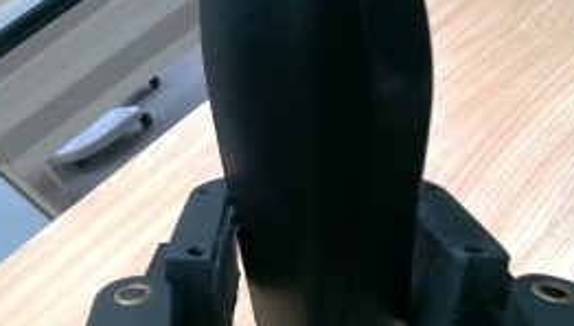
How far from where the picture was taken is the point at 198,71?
219.9 cm

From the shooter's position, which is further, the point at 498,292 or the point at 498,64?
the point at 498,64

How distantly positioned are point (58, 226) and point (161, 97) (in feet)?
5.62

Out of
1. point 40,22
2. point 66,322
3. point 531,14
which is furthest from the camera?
point 40,22

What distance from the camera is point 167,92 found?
7.103ft

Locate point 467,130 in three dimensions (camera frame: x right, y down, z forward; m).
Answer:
(0.138, -0.025, 0.373)

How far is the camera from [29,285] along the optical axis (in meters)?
0.47

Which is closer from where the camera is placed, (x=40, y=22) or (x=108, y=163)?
(x=40, y=22)

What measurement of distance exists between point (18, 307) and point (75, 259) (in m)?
0.07

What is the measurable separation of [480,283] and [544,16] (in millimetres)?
441

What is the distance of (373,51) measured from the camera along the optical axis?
0.06 meters

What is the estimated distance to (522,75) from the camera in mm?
392

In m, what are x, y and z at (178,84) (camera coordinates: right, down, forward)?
(-0.503, -0.363, 2.197)

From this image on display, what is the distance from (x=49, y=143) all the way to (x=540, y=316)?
5.139 feet

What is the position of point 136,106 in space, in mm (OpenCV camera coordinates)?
(-703, -265, 2207)

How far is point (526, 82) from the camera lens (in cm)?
38.5

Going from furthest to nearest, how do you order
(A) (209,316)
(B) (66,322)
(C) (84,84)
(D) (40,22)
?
(C) (84,84)
(D) (40,22)
(B) (66,322)
(A) (209,316)

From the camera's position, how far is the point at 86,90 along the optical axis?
1.46 m

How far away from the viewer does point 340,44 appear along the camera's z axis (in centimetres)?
6.3

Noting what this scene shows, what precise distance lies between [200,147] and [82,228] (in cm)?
15.6

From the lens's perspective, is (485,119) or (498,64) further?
(498,64)

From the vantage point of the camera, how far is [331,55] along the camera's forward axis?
64mm

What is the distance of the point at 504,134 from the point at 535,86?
0.183ft
